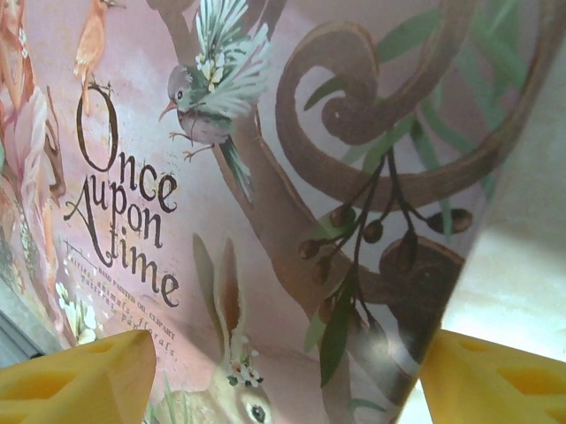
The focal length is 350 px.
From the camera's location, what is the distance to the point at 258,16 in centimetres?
6.7

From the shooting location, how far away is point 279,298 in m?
0.076

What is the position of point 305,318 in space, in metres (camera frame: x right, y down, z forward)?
(0.005, 0.021, 0.072)

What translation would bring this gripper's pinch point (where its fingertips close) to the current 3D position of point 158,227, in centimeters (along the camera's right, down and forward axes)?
(-3.5, -3.2, 0.3)

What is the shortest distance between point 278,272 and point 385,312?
23 millimetres

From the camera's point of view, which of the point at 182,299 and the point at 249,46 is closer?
the point at 249,46

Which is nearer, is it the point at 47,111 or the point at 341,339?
the point at 341,339

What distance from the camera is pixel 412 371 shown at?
0.204 ft

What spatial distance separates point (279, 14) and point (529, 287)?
120mm

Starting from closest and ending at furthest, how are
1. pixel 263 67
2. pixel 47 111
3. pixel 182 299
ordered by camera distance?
pixel 263 67 < pixel 182 299 < pixel 47 111

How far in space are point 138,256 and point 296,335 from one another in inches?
2.27

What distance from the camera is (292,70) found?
2.52 inches

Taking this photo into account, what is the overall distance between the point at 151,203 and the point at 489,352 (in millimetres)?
90

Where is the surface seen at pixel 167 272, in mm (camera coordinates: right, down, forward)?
(-33, 16, 98)

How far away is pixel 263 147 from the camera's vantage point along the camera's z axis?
0.232ft

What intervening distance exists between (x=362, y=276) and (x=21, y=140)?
15.0cm

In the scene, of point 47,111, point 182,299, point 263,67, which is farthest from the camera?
point 47,111

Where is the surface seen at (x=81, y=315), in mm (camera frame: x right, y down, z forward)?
(-81, 40, 139)

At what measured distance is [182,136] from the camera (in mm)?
84

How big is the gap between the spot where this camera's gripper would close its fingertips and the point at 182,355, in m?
0.031

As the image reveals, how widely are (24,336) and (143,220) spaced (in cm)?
53.5

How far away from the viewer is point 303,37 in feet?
0.202

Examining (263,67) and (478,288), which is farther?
(478,288)

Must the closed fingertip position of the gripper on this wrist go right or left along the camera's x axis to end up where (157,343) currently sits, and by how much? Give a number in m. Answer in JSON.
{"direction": "left", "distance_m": 0.040}

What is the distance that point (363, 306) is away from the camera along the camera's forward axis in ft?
0.211

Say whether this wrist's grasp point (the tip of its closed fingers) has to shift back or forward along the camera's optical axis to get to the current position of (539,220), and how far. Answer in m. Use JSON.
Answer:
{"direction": "forward", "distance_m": 0.021}

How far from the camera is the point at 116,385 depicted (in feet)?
0.242
